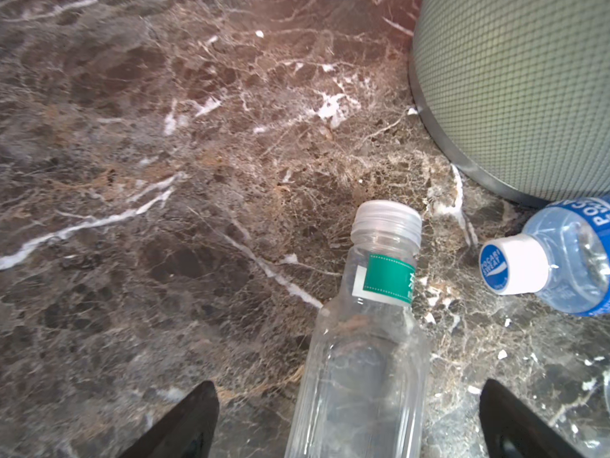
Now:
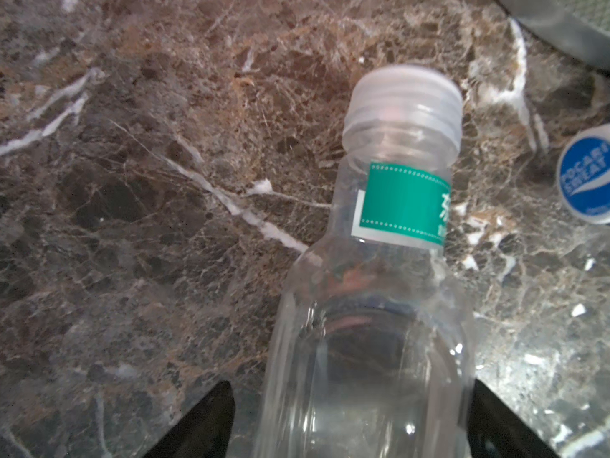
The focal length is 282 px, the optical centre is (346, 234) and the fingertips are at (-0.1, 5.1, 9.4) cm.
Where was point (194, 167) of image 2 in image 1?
[244, 242]
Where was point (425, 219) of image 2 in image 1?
[400, 287]
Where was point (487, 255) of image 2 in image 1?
[441, 313]
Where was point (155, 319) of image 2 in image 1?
[203, 352]
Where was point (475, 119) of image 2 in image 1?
[432, 223]
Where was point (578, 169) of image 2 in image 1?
[488, 262]
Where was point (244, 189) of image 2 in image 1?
[277, 259]
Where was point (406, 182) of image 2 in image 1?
[389, 265]
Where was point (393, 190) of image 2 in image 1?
[381, 269]
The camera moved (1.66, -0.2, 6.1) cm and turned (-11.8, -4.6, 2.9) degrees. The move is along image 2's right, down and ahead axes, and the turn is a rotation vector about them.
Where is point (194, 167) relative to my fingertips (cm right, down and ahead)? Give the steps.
Same point in image 1: (244, 242)
Lens distortion: small
Corrected for the turn = (244, 242) rotated by (11.8, 4.6, -2.9) degrees = (267, 188)
Shift in x = 267 - 194 = 73 px
Pixels from centre = 267 - 346 = -79 px
Depth = (focal length · move right - pixels from centre · move ahead) / shift = (282 · 1.66 - (-79) · 6.1) / 73 = (468.12 - (-481.9)) / 73 = 950.02 / 73 = 13.0 cm
Right of the camera ≈ -7.0 cm
Down from the camera ≈ -2.9 cm
From the fingertips = (right, down, depth) - fingertips = (-7.0, -2.9, 13.0) - (-0.1, 5.1, 9.4) = (-6.9, -8.0, 3.6) cm
Between the fingers? no
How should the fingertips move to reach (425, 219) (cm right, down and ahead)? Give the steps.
Same point in image 1: (400, 287)
Lens distortion: small
Corrected for the turn = (400, 287) rotated by (11.8, 4.6, -2.9) degrees = (424, 225)
Shift in y = 225 - 219 = 6 px, too small to triangulate
Estimated depth ≈ 8.5 cm
Right of the camera = (x - centre x) · depth / focal length = (425 - 346) · 8.5 / 282 = 2.4 cm
Down from the camera = (y - centre y) · depth / focal length = (219 - 234) · 8.5 / 282 = -0.5 cm
From the fingertips = (right, down, depth) - fingertips = (2.4, -0.5, 8.5) - (-0.1, 5.1, 9.4) = (2.5, -5.6, -0.9) cm
Between the fingers? no
